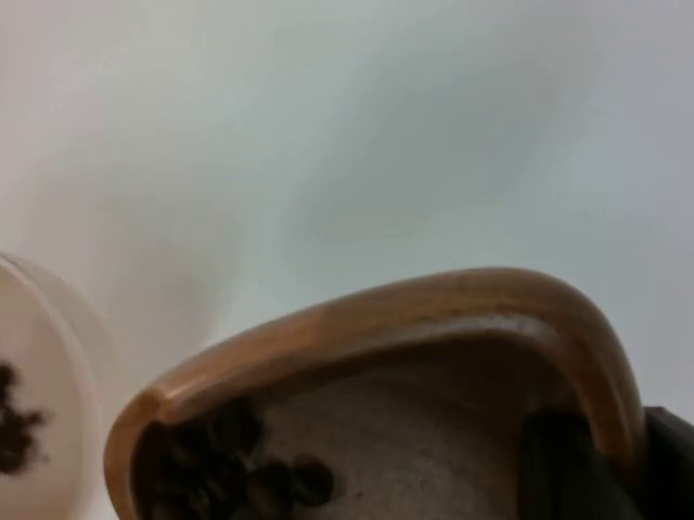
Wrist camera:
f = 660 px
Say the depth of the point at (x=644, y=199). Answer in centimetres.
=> Roughly 33.7cm.
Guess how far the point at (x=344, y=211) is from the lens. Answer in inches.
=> Roughly 13.8in.
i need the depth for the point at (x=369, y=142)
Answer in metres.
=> Roughly 0.353m.
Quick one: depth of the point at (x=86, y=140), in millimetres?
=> Roughly 368mm.
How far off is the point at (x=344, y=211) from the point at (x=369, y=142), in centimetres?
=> Roughly 4.0cm.
